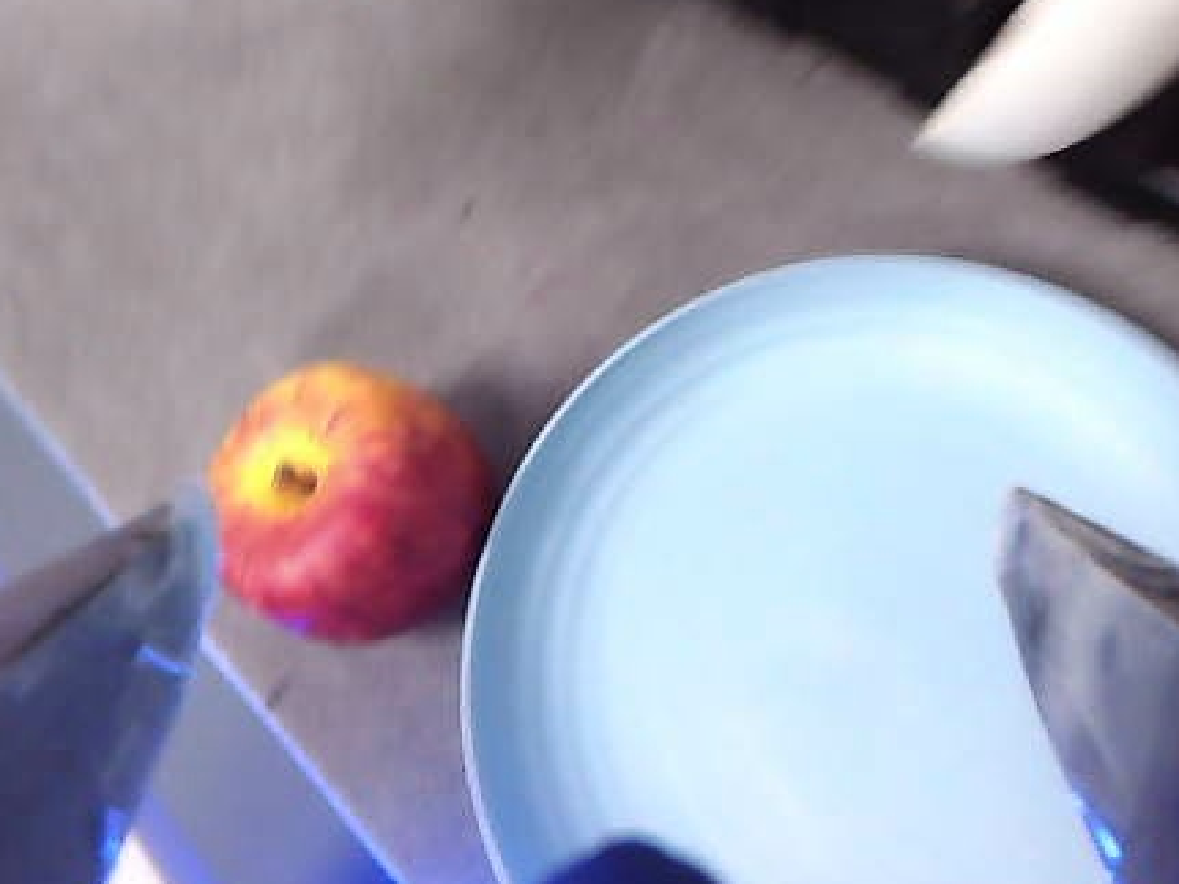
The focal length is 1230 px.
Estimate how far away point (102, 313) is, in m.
0.444
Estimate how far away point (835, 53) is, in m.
0.381
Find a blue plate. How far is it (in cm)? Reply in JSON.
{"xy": [739, 658], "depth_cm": 31.7}
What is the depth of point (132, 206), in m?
0.460
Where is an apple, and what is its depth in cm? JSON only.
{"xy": [351, 483], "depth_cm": 30.9}
